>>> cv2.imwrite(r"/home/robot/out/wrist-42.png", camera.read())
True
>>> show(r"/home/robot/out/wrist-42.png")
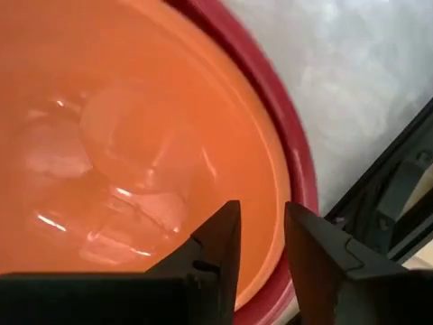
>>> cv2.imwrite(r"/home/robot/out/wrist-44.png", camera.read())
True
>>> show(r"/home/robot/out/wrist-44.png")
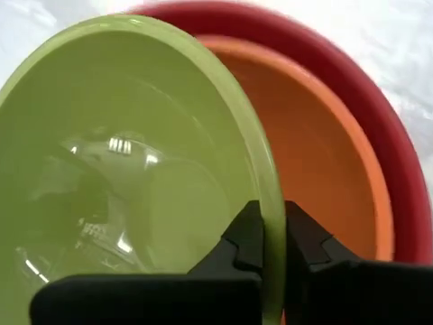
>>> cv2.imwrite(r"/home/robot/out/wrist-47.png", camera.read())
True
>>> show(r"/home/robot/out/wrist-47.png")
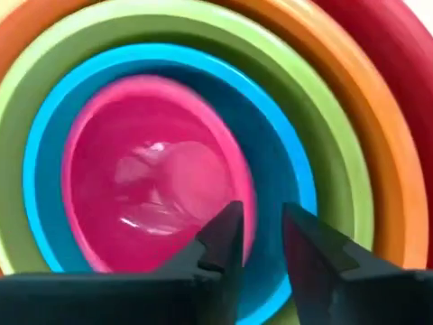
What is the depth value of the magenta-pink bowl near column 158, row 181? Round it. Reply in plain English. That's 16 cm.
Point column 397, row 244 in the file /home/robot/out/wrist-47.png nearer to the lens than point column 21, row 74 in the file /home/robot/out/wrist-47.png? Yes
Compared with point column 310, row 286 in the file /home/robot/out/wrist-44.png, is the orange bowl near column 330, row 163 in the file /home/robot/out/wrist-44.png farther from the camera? Yes
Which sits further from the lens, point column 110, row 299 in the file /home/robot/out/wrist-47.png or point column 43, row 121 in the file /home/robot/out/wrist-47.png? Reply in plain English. It would be point column 43, row 121 in the file /home/robot/out/wrist-47.png.
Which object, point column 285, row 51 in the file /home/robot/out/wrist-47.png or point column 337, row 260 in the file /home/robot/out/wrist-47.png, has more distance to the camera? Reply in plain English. Point column 285, row 51 in the file /home/robot/out/wrist-47.png is the more distant one.
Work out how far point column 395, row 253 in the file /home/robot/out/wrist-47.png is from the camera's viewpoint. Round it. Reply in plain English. It's roughly 11 cm from the lens.
